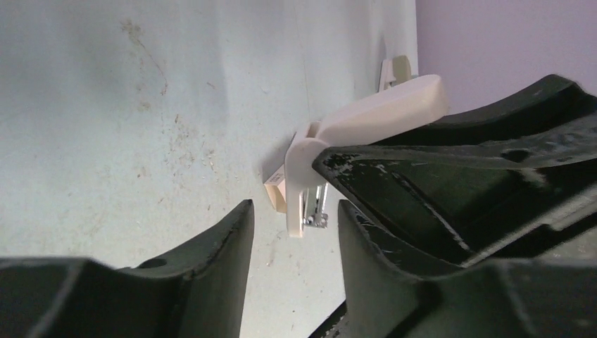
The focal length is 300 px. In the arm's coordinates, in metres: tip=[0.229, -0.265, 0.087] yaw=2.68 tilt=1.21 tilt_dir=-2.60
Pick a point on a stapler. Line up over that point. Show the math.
Stapler: pixel (301, 184)
Where the gripper would land: (192, 199)
Gap right in the picture ≈ 0.005 m
Gap up in the picture ≈ 0.010 m
Picture right, in the arm's axes = (cos(yaw), sin(yaw)) = (cos(2.68), sin(2.68)) = (-0.895, 0.445)
Picture up, in the arm's axes = (-sin(yaw), cos(yaw)) = (-0.445, -0.895)
Move = gap right × picture right + gap up × picture up = 0.005 × (-0.895, 0.445) + 0.010 × (-0.445, -0.895) = (-0.009, -0.007) m
Goal = tip + move = (0.229, -0.265) + (-0.009, -0.007) = (0.220, -0.272) m
Length of the move = √((-0.009)² + (-0.007)²) = 0.011 m
Lined up before the move (within 0.02 m)? 0.011 < 0.02, so yes
